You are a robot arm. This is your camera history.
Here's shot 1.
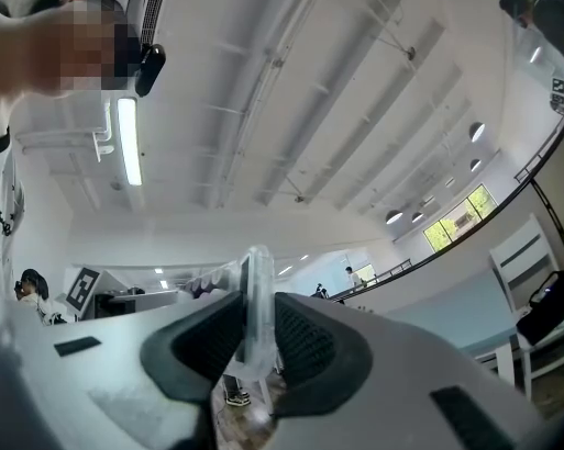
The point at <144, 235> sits 2.32 m from the camera.
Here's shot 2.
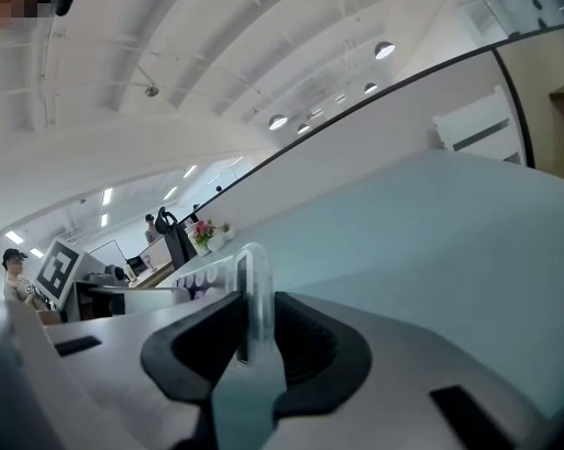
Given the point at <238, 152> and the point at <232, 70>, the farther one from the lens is the point at <238, 152>.
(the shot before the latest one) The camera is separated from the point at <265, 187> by 3.66 m.
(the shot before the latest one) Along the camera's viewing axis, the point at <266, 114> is 2.19 m out.
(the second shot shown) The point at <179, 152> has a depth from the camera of 2.75 m.
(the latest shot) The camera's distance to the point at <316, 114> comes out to 5.39 m.
